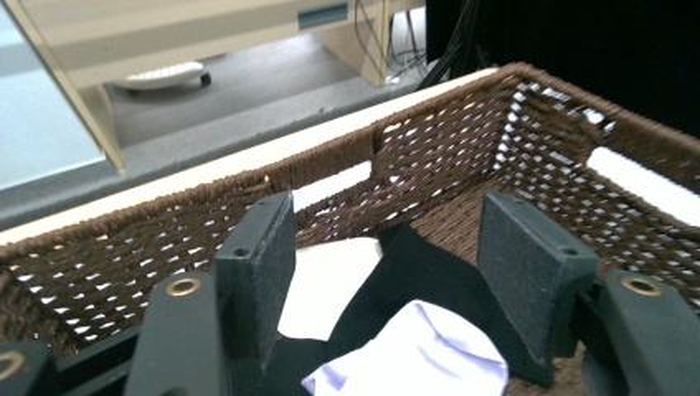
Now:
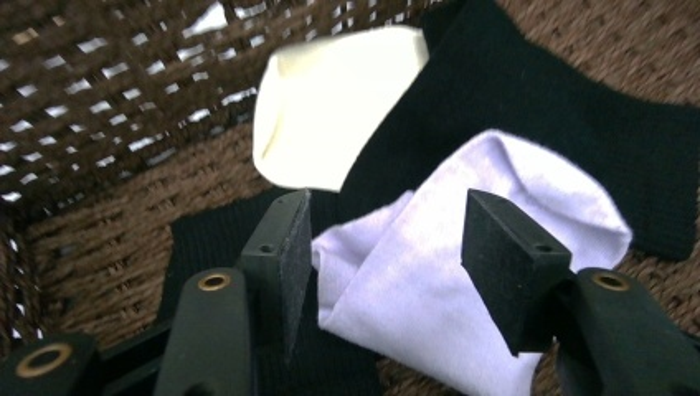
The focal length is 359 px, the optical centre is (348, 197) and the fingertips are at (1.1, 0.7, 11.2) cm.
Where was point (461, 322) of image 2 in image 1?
out of view
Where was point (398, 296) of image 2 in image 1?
out of view
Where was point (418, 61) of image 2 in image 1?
[377, 257]
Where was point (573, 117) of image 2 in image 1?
[465, 292]
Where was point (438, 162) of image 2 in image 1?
[387, 320]
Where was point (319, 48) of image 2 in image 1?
[316, 250]
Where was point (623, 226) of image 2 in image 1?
[500, 357]
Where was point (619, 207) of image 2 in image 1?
[498, 346]
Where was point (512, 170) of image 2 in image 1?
[431, 324]
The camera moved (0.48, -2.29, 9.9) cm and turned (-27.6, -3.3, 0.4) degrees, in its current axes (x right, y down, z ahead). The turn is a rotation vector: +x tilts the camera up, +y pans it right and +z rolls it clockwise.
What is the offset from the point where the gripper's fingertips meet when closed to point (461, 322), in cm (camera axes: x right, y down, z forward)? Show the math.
Same point in image 1: out of view, so can't triangulate
Depth by eye ≈ 13.2 cm
Right of the camera = (x - centre x) · depth / focal length = (461 - 348) · 13.2 / 359 = 4.2 cm
Down from the camera = (y - centre y) · depth / focal length = (322 - 197) · 13.2 / 359 = 4.6 cm
Offset = (right, down, depth) - fingertips = (4.2, 4.6, 13.2) - (1.1, 0.7, 11.2) = (3.1, 3.9, 2.0) cm
Between the fingers? no
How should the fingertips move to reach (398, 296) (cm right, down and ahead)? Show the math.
Same point in image 1: out of view, so can't triangulate
Depth by eye ≈ 13.3 cm
Right of the camera = (x - centre x) · depth / focal length = (398 - 348) · 13.3 / 359 = 1.9 cm
Down from the camera = (y - centre y) · depth / focal length = (296 - 197) · 13.3 / 359 = 3.7 cm
Offset = (right, down, depth) - fingertips = (1.9, 3.7, 13.3) - (1.1, 0.7, 11.2) = (0.8, 3.0, 2.1) cm
Between the fingers? no
